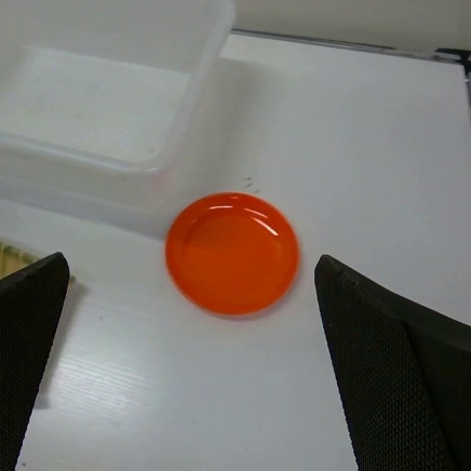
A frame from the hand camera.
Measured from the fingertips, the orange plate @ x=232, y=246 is 34.5 cm away.
